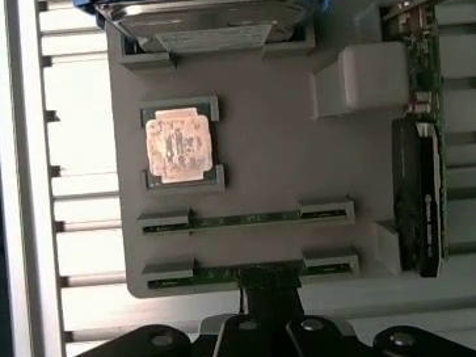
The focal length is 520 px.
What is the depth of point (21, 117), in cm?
37.5
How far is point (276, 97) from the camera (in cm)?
36.5
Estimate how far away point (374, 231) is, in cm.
36.1
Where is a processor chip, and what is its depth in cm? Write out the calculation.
Position in the image: (180, 156)
Edge pixels: (175, 110), (182, 181)
Span in pixels = √((182 - 175)² + (181 - 110)²) = 71 px
Real span ≈ 4.9 cm
Distance from the camera = focal length · real span / span in pixels = 520 · 4.9 / 71 = 35.9 cm
